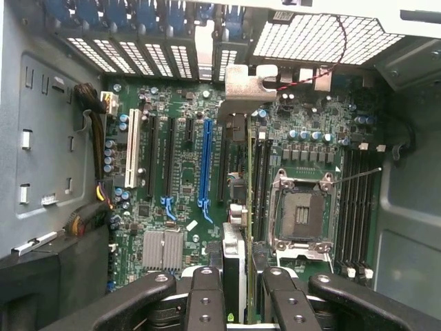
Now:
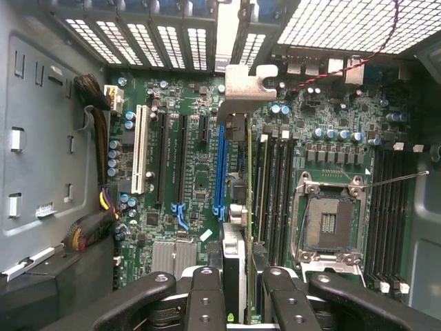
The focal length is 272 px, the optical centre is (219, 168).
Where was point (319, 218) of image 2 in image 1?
[293, 211]
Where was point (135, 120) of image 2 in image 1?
[128, 122]
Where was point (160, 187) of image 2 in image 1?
[151, 182]
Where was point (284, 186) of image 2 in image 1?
[262, 182]
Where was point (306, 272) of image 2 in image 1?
[281, 259]
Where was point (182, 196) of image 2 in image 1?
[170, 190]
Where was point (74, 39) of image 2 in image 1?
[75, 53]
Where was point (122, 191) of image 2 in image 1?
[117, 185]
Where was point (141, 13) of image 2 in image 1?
[130, 34]
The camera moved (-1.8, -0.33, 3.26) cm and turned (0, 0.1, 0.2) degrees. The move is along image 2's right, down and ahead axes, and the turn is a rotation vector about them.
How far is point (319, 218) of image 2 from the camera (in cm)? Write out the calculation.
Same point in image 1: (293, 211)
Lens distortion: small
With the camera's turn undone = (293, 211) rotated by (0, -0.1, -0.2) degrees = (293, 211)
Disparity in x = 293 − 319 = -26 px
Pixels from centre = 293 − 219 = 74 px
Depth = (focal length × move right − pixels from centre × move ahead) / disparity = (272 × (-1.8) − 74 × 3.26) / (-26) = (-489.6 − 241.24) / (-26) = -730.84 / (-26) = 28.1 cm
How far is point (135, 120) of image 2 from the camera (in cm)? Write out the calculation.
Same point in image 1: (128, 122)
Lens distortion: small
With the camera's turn undone = (128, 122) rotated by (0, -0.1, -0.2) degrees = (127, 122)
Disparity in x = 127 − 135 = -8 px, too small to triangulate
Estimated depth ≈ 27.0 cm
